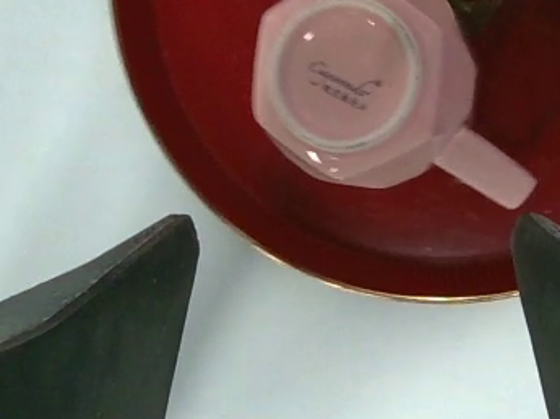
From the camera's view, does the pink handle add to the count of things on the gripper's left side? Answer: No
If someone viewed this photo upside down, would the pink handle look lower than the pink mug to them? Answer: No
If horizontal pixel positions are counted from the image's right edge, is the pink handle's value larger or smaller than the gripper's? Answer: Smaller
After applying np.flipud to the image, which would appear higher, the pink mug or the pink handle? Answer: The pink handle
